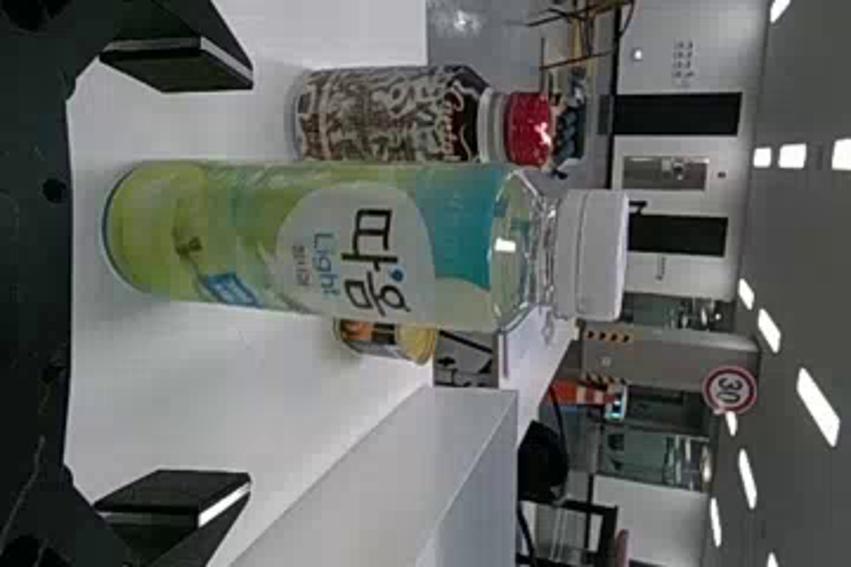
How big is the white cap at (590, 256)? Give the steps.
Physical size ≈ 3.9 cm
Opposite edges: (588, 317), (593, 190)
Apparent size = √((593 − 588)² + (317 − 190)²) = 127 px
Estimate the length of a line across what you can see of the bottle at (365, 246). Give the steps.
Physical size ≈ 5.0 cm
Opposite edges: (364, 320), (367, 166)
Apparent size = √((367 − 364)² + (320 − 166)²) = 154 px
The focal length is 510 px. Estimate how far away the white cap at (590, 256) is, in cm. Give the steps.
Depth = focal length × physical size / apparent size = 510 × 3.9 / 127 = 15.7 cm
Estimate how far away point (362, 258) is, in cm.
15.4
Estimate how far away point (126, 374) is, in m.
0.195
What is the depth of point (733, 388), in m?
4.538
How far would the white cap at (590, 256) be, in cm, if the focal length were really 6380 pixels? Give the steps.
Depth = focal length × physical size / apparent size = 6380 × 3.9 / 127 = 195.9 cm
